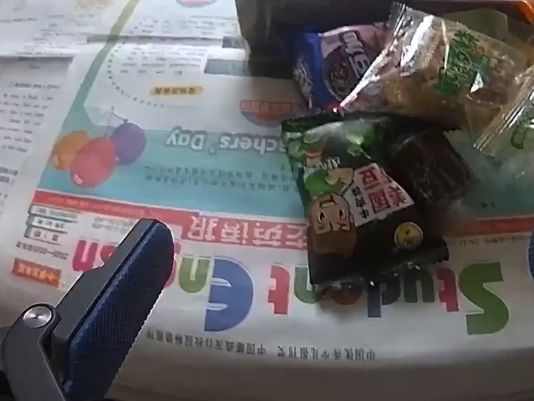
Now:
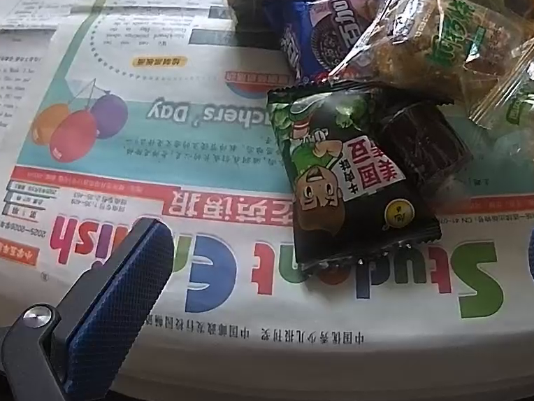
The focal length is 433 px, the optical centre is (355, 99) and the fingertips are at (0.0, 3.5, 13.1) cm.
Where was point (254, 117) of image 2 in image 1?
[269, 145]
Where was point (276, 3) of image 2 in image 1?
[288, 34]
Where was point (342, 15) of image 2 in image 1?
[351, 46]
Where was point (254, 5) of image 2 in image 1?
[266, 36]
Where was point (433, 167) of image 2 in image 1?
[441, 192]
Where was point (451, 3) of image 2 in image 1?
[456, 34]
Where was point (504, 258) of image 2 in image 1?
[510, 277]
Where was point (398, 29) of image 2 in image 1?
[406, 60]
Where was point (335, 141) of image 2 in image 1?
[347, 169]
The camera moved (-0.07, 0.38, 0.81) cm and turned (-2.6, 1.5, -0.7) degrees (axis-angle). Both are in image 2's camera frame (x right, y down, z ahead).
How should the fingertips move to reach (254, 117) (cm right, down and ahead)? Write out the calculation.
In image 1: (269, 145)
Lens distortion: small
Without the rotation = (269, 145) rotated by (2.6, -1.5, 0.7) degrees = (257, 124)
Disparity in y = 124 - 117 = 7 px, too small to triangulate
Depth ~ 19.0 cm
Right of the camera = (x - centre x) * depth / focal length = (254 - 355) * 19.0 / 433 = -4.4 cm
Down from the camera = (y - centre y) * depth / focal length = (117 - 99) * 19.0 / 433 = 0.8 cm
Offset = (right, down, depth) - fingertips = (-4.4, 0.8, 19.0) - (0.0, 3.5, 13.1) = (-4.4, -2.7, 5.9) cm
Would closing now pinch that exact spot? no
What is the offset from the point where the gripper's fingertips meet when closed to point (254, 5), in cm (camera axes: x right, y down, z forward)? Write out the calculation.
In image 1: (266, 36)
Lens distortion: small
Without the rotation = (266, 36) rotated by (2.6, -1.5, 0.7) degrees = (254, 14)
Disparity in y = 14 - 5 = 9 px, too small to triangulate
Depth ~ 21.5 cm
Right of the camera ~ -5.2 cm
Down from the camera ~ -4.9 cm
Offset = (right, down, depth) - fingertips = (-5.2, -4.9, 21.5) - (0.0, 3.5, 13.1) = (-5.2, -8.4, 8.4) cm
Would closing now pinch that exact spot? no
